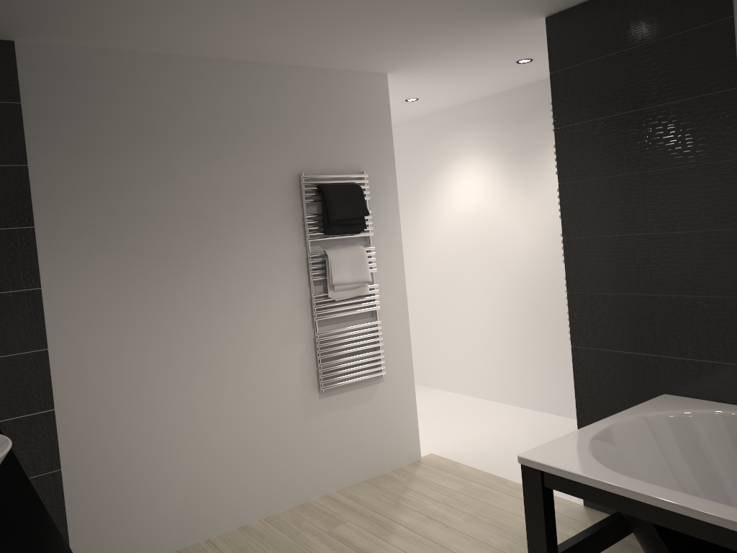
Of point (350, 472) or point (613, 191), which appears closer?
point (613, 191)

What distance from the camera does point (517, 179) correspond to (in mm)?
4992

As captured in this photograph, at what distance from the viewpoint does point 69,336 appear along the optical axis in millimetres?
2973

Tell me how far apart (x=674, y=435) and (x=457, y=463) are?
1.74m

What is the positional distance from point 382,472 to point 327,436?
1.63 ft

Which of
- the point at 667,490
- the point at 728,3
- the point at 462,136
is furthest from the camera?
the point at 462,136

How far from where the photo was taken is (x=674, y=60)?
107 inches

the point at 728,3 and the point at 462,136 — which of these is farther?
the point at 462,136

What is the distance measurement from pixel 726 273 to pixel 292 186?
224cm

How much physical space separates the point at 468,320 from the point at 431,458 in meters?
1.64

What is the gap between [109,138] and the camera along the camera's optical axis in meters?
3.10

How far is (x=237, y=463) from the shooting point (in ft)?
11.3

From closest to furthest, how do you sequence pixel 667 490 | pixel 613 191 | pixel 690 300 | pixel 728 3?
pixel 667 490, pixel 728 3, pixel 690 300, pixel 613 191

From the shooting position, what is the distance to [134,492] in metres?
3.13

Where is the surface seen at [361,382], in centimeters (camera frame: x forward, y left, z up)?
(394, 4, -78)

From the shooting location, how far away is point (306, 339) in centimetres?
372

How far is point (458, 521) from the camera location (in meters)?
3.29

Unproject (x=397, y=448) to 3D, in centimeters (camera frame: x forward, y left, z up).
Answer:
(409, -19, -124)

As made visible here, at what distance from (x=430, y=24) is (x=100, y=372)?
2340 millimetres

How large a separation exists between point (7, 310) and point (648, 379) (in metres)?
2.92

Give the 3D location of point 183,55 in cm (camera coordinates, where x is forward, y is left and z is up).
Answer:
(332, 96, 104)

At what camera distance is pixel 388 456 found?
4.04 meters

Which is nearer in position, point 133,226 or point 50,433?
point 50,433
